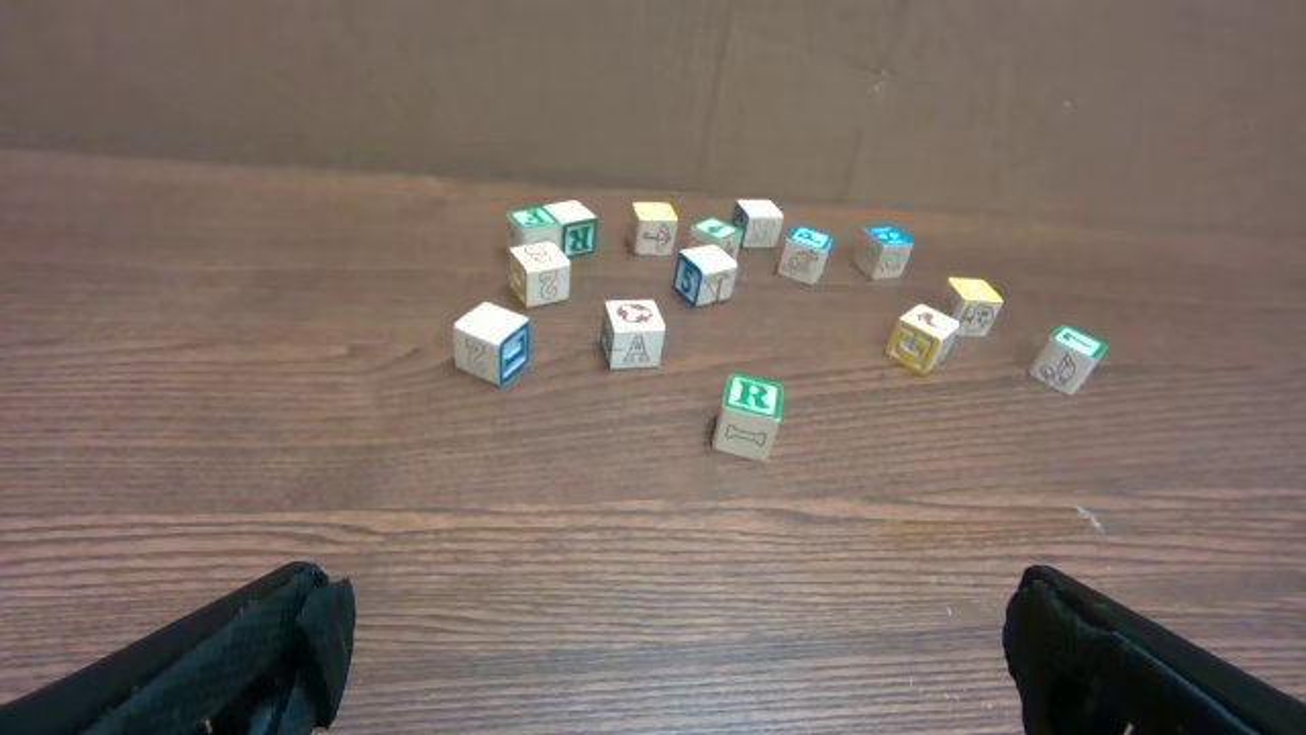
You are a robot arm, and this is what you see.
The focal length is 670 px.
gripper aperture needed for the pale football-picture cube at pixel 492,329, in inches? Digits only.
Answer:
1.7
